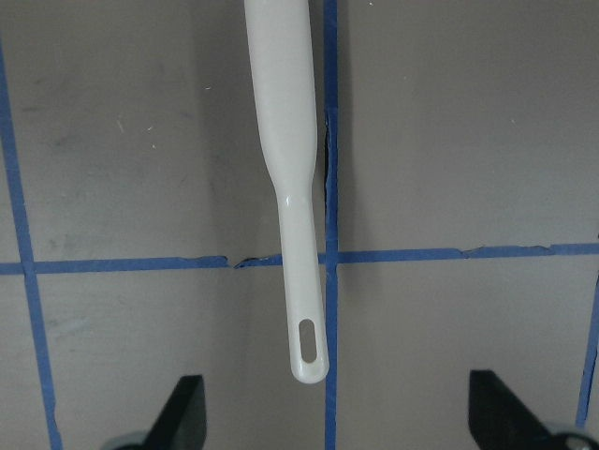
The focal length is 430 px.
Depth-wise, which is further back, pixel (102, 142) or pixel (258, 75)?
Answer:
pixel (102, 142)
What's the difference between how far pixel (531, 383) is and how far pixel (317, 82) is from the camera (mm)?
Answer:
74 millimeters
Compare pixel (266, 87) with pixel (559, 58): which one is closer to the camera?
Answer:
pixel (266, 87)
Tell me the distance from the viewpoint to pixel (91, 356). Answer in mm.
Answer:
357 millimeters
